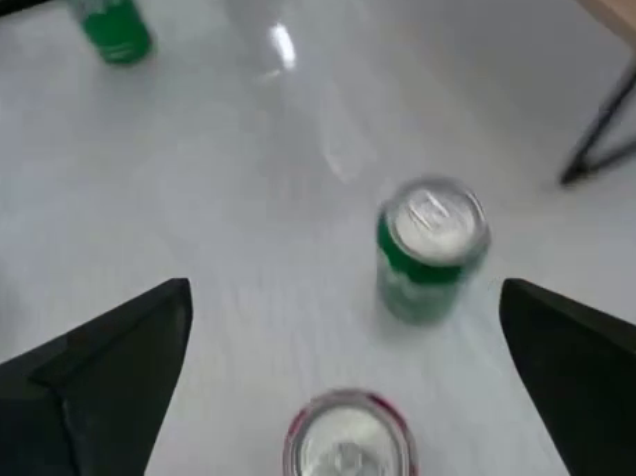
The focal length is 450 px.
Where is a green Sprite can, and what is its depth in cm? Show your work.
Pixel: (431, 220)
Endpoints: (378, 250), (485, 250)
Size in pixels = 485 - 378 = 107 px
Actual size ≈ 5.8 cm
Depth = focal length · actual size / size in pixels = 450 · 5.8 / 107 = 24.4 cm
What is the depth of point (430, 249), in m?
0.246
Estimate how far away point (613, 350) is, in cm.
7.4
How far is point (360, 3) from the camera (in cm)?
51.2
